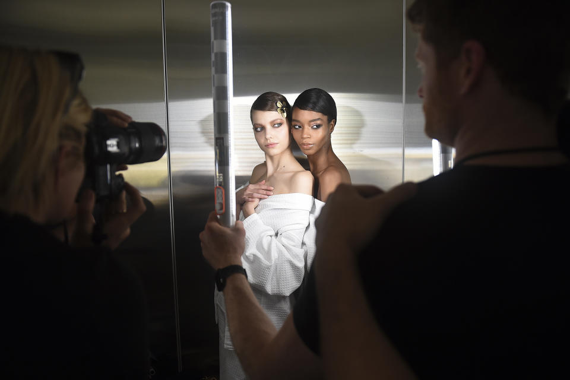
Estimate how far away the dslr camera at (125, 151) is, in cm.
67.8
